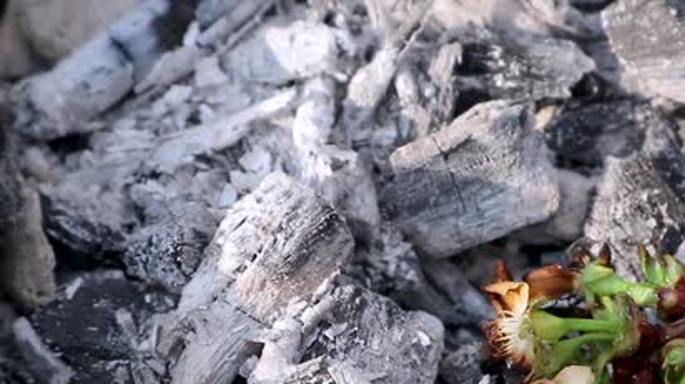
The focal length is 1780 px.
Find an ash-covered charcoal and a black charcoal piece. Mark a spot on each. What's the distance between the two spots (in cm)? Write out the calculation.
Ash-covered charcoal: at (246, 293), depth ~ 38.0 cm
Black charcoal piece: at (471, 180), depth ~ 40.1 cm
Difference across the image ~ 5.4 cm
Depth difference = 40.1 - 38.0 = 2.1 cm
Distance = sqrt(difference across the image**2 + depth difference**2) = sqrt(5.4**2 + 2.1**2) = 5.8 cm
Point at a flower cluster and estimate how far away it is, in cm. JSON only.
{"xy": [612, 364], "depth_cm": 36.3}
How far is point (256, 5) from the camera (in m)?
0.44
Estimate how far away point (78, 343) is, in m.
0.38
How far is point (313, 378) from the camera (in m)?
0.36
